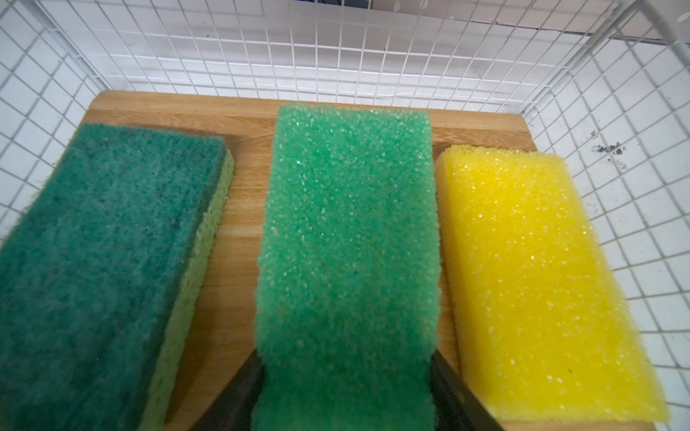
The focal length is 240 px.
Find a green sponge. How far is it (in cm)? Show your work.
Location: (350, 267)
Endpoints: (260, 267), (439, 272)
Size in the image = sqrt((439 - 260)^2 + (272 - 267)^2) = 179 px
True size: about 6.3 cm
Depth = focal length * true size / size in the image = 240 * 6.3 / 179 = 8.4 cm
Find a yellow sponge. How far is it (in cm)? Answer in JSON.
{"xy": [554, 361], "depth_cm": 9.4}
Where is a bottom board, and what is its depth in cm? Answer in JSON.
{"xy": [235, 119], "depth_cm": 15.3}
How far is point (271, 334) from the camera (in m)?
0.076
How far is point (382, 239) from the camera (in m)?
0.087
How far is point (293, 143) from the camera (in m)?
0.099
